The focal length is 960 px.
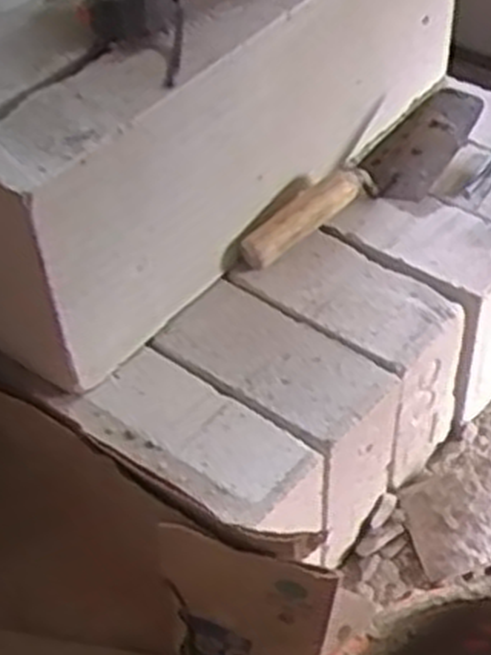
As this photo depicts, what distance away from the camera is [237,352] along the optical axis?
31.51 inches

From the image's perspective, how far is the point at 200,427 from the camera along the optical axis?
74.7 cm

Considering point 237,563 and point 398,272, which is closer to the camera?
point 237,563

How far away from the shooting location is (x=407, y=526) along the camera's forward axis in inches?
34.28

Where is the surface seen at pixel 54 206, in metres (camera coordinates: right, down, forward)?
(-0.129, -0.081, 0.665)

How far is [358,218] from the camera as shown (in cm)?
91.1

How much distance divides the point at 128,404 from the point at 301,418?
13.8 centimetres

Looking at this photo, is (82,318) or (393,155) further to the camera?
(393,155)

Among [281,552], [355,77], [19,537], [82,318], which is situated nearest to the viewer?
[281,552]

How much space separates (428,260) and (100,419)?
330 millimetres

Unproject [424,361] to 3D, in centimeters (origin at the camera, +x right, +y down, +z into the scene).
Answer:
(15.1, 2.9, 80.3)

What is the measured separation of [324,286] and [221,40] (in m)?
0.222

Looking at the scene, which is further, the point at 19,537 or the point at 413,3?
the point at 413,3

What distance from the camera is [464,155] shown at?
958 mm

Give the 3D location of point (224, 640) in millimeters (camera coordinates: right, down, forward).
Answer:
(-17, 248, 745)

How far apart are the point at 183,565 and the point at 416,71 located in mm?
584

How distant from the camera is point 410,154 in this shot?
93.6cm

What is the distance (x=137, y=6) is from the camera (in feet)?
2.517

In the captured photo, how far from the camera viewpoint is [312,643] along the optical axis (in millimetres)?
710

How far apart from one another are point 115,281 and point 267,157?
0.195 metres

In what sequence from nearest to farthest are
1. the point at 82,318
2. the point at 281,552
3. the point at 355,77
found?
the point at 281,552, the point at 82,318, the point at 355,77

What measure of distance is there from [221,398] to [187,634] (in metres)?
0.192

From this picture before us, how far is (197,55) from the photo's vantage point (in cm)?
75.9
